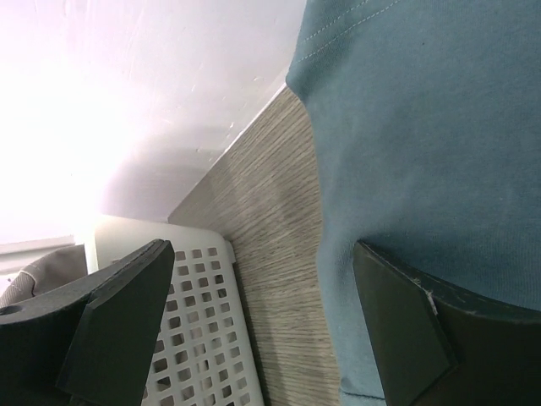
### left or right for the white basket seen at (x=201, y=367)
Left.

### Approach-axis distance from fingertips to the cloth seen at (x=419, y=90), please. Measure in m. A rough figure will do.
About 0.03 m.

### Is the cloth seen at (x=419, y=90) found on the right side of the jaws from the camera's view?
Yes.

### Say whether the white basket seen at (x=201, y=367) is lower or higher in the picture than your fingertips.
Lower.

